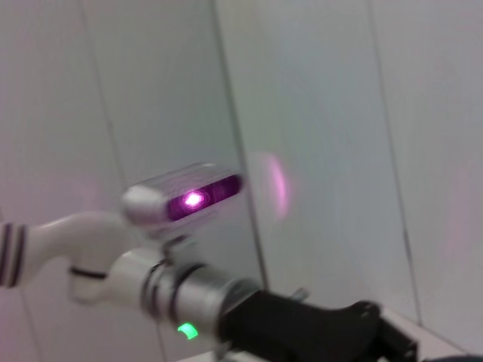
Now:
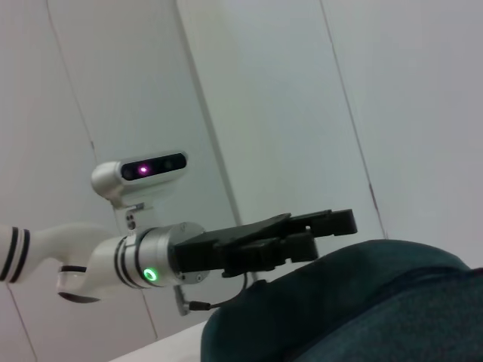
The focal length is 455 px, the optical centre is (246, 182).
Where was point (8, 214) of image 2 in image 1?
[18, 195]
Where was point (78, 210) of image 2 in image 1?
[90, 198]
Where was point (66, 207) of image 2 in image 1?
[78, 194]
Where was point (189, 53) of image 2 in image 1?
[224, 46]
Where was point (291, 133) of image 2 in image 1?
[322, 154]
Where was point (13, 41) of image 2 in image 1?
[41, 15]
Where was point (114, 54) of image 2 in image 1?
[145, 39]
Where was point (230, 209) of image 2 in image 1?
[247, 215]
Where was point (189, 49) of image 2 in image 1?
[224, 42]
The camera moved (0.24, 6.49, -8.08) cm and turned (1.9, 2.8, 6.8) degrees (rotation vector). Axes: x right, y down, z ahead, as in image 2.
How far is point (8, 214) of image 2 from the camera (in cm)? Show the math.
In image 1: (18, 195)
Lens distortion: small
Without the rotation = (18, 195) rotated by (-1.9, -2.8, -6.8) degrees = (-7, 240)
Disparity in y = 240 - 214 = 26 px
Pixels from centre = 240 - 182 = 58 px
Depth = (focal length * move down - pixels from centre * move ahead) / disparity = (455 * 6.49 - 58 * (-8.08)) / 26 = (2952.95 - (-468.64)) / 26 = 3421.59 / 26 = 131.6 cm
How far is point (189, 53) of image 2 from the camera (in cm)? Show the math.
In image 1: (224, 46)
Lens distortion: small
Without the rotation = (224, 46) rotated by (-1.9, -2.8, -6.8) degrees = (187, 67)
Disparity in y = 67 - 53 = 14 px
Pixels from centre = 67 - 182 = -115 px
Depth = (focal length * move down - pixels from centre * move ahead) / disparity = (455 * 6.49 - (-115) * (-8.08)) / 14 = (2952.95 - 929.2) / 14 = 2023.75 / 14 = 144.6 cm
